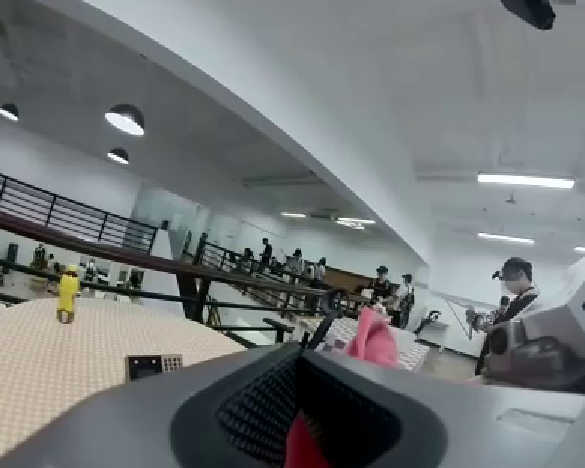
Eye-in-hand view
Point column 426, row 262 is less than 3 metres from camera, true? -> No
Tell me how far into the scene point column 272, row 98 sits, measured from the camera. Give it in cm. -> 175.6 centimetres
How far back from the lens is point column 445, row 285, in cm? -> 589.8 centimetres
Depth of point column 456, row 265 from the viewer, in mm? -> 5855 millimetres
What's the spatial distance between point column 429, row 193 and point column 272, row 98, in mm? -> 4806 millimetres
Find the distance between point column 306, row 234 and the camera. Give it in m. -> 8.455 metres
